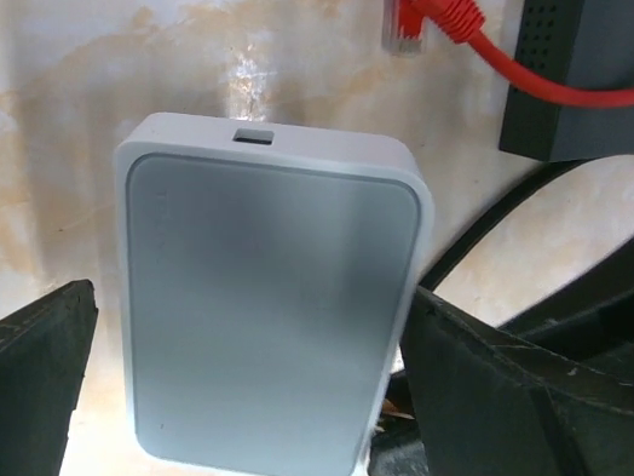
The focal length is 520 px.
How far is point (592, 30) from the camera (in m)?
0.19
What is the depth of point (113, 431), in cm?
19.9
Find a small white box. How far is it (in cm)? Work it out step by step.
Position in the image: (276, 212)
Edge pixels: (124, 287), (404, 317)
Size in pixels = sqrt((404 - 124)^2 + (317 - 287)^2) = 282 px
Real size: about 6.8 cm
Depth = focal length * real size / size in pixels = 520 * 6.8 / 282 = 12.5 cm
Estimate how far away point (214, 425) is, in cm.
14.7
